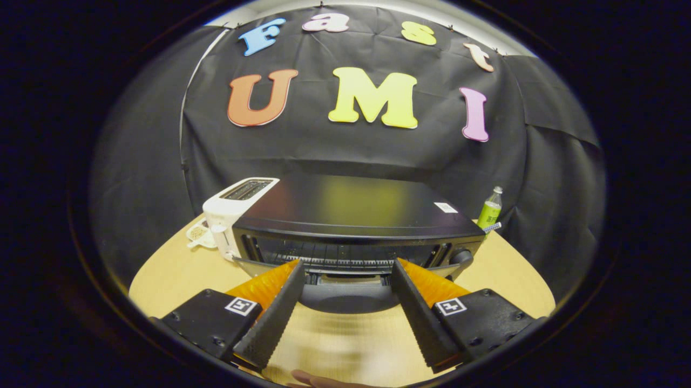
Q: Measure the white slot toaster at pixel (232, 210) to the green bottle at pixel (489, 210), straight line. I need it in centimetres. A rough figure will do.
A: 61
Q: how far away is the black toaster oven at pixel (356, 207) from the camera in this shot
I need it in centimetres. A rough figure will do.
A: 22
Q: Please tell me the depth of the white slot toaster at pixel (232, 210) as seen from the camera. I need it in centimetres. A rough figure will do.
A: 24
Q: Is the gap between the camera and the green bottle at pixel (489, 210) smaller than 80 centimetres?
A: yes
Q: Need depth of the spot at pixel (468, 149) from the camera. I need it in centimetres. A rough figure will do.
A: 58
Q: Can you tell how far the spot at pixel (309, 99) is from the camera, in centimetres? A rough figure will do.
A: 52
